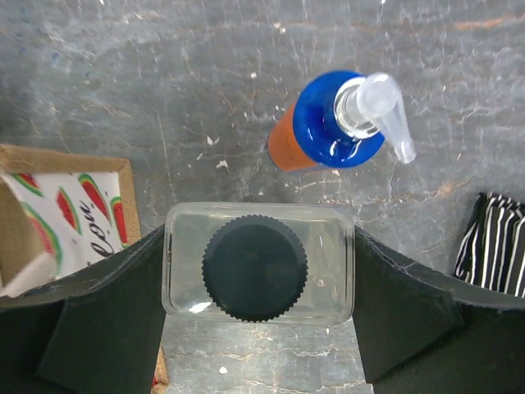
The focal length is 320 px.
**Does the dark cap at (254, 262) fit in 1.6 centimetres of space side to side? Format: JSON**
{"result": false}

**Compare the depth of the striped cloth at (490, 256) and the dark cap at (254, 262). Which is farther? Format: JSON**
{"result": "striped cloth"}

